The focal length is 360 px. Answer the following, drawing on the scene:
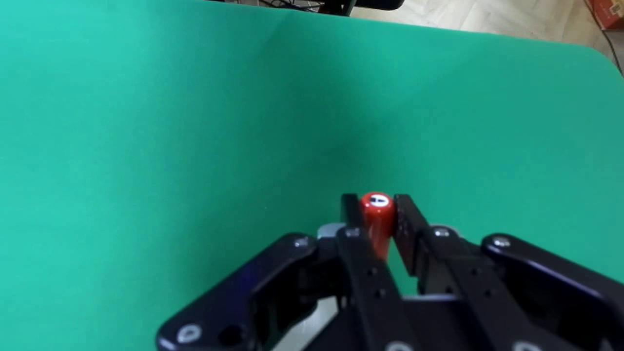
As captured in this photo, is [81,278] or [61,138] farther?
[61,138]

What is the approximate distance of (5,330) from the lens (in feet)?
0.80

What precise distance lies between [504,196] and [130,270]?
14.13 inches

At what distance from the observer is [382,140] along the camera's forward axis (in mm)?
366

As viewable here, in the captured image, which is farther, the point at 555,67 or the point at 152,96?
the point at 555,67

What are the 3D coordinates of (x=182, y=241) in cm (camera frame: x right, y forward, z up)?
(-10.6, 28.8, -5.2)

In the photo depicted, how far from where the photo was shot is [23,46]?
0.32m

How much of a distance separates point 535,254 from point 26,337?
12.13 inches

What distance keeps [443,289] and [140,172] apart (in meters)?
0.27

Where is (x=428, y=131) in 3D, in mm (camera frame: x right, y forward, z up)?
(123, 384, 49)

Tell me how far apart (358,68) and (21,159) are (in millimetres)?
317

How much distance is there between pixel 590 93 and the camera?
18.44 inches

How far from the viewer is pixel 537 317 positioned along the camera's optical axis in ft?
0.38

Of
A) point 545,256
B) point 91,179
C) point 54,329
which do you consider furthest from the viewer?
point 91,179

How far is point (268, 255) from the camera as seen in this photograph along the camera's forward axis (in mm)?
113

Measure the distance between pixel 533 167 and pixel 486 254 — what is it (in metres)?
0.34

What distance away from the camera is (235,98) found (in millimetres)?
344

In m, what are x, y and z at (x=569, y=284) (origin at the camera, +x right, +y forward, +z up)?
(0.071, 0.099, -0.030)

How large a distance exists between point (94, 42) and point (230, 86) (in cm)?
12.8

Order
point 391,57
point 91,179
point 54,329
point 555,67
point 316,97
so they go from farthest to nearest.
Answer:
point 555,67
point 391,57
point 316,97
point 91,179
point 54,329

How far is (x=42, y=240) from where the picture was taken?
0.872 feet

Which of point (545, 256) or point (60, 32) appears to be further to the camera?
point (60, 32)

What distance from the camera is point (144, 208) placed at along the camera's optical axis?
0.29m
